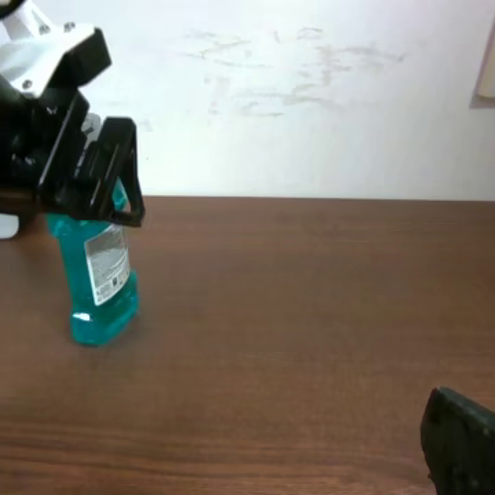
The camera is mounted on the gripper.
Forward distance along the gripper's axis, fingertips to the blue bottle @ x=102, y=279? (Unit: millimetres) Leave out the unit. 222
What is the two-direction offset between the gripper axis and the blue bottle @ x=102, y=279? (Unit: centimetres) 7.7 to the left, 9.1 down
